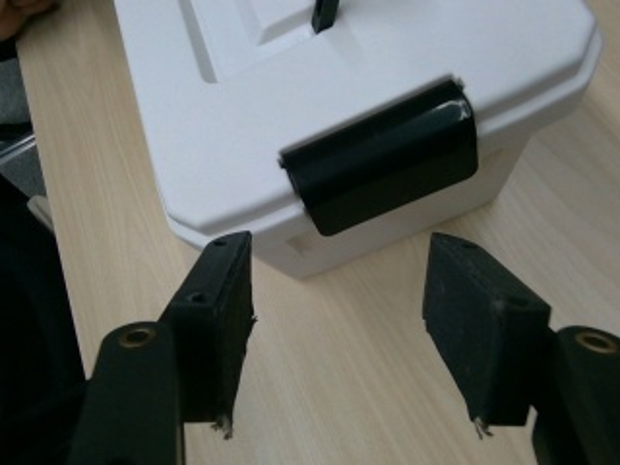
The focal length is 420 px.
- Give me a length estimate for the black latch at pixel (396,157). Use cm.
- A ruler laid along the black latch at pixel (396,157) would read about 6.4 cm.
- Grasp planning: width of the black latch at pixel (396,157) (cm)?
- Edge to edge, the black latch at pixel (396,157) spans 3.6 cm.
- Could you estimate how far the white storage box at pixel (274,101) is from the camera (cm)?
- The camera sees the white storage box at pixel (274,101) at a depth of 16.6 cm.
